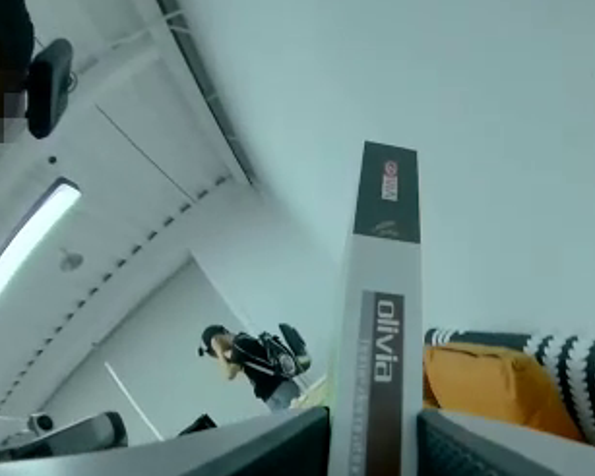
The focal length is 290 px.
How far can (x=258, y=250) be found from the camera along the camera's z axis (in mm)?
2935

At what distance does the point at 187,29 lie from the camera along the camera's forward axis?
4.585 ft

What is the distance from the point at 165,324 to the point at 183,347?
31.1cm

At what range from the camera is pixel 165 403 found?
9.490ft

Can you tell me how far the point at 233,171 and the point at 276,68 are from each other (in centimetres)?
205.1

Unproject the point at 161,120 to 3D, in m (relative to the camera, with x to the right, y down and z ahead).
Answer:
(-0.971, -0.819, 2.033)

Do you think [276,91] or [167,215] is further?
[167,215]

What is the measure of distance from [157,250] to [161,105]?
159.9 centimetres

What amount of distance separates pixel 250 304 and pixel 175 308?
902 mm

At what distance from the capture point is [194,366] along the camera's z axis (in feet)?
9.681

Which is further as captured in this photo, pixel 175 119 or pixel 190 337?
pixel 190 337

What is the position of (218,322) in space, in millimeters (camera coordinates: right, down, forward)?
(-842, 849, 3007)

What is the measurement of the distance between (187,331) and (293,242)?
1.474 m

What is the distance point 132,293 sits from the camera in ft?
9.940

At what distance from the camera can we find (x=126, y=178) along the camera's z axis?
2.245 m

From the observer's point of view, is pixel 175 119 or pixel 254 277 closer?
pixel 175 119

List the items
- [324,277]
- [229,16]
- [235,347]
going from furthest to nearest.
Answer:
[324,277]
[235,347]
[229,16]

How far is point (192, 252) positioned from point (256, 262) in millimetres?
677

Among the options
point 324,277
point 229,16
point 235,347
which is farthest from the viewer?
point 324,277

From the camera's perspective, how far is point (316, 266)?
110.11 inches

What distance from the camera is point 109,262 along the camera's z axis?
2.888 meters

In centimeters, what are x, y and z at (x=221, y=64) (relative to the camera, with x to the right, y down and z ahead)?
(-37.9, -80.3, 132.0)

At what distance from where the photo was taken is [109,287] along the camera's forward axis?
9.947 ft
